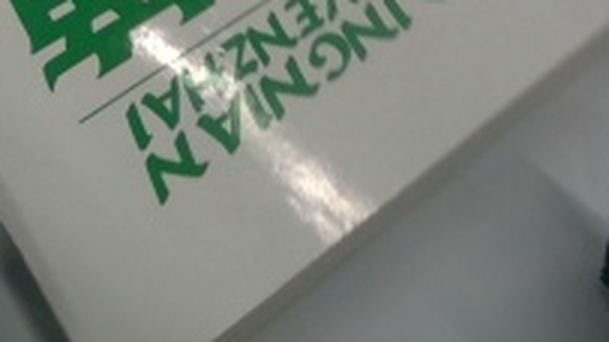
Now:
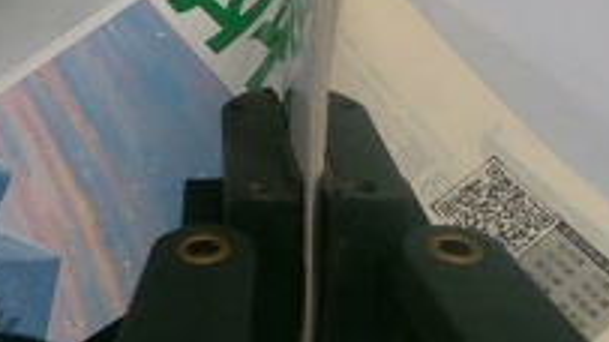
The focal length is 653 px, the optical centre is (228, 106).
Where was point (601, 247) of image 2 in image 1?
out of view
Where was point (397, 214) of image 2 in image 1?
on the gripper
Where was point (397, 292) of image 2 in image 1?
on the gripper
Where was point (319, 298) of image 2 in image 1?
on the gripper
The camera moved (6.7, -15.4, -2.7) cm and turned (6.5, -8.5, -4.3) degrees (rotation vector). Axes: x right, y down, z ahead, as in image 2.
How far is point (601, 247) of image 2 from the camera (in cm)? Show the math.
In image 1: out of view, so can't triangulate
Depth by eye ≈ 20.3 cm
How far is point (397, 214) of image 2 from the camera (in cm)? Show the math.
In image 1: it moves with the camera, so can't triangulate
Depth by eye ≈ 7.8 cm
